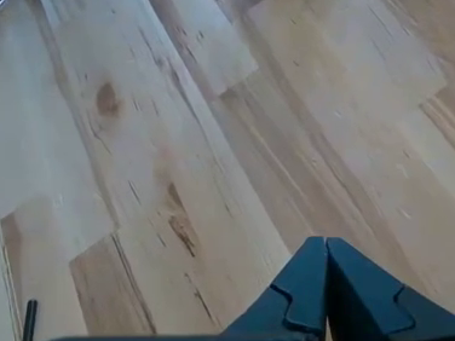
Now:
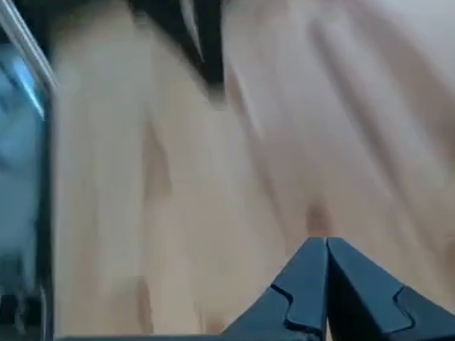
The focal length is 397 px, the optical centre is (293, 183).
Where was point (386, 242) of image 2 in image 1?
[171, 101]
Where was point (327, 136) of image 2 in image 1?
[119, 11]
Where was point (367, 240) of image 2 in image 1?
[153, 104]
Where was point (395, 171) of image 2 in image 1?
[181, 30]
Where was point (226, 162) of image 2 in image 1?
[23, 62]
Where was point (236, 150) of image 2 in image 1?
[32, 47]
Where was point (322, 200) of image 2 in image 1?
[112, 76]
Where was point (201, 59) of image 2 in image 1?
out of view
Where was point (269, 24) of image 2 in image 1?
out of view
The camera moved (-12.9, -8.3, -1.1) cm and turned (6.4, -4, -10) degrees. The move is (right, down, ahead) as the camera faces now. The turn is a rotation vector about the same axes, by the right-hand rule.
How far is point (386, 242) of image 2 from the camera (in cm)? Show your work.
Match in image 1: (171, 101)
Lens distortion: small
With the camera's turn undone = (171, 101) rotated by (-6.4, 4, 10) degrees = (214, 130)
Shift in x = 214 − 386 = -172 px
Pixels from centre = 214 − 293 = -79 px
Depth = (focal length × move right − pixels from centre × move ahead) / shift = (397 × (-12.9) − (-79) × (-1.1)) / (-172) = (-5121.3 − 86.9) / (-172) = -5208.2 / (-172) = 30.3 cm
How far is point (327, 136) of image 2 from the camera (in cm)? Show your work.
Match in image 1: (119, 11)
Lens distortion: small
With the camera's turn undone = (119, 11) rotated by (-6.4, 4, 10) degrees = (184, 42)
Shift in x = 184 − 327 = -143 px
Pixels from centre = 184 − 293 = -109 px
Depth = (focal length × move right − pixels from centre × move ahead) / shift = (397 × (-12.9) − (-109) × (-1.1)) / (-143) = (-5121.3 − 119.9) / (-143) = -5241.2 / (-143) = 36.7 cm
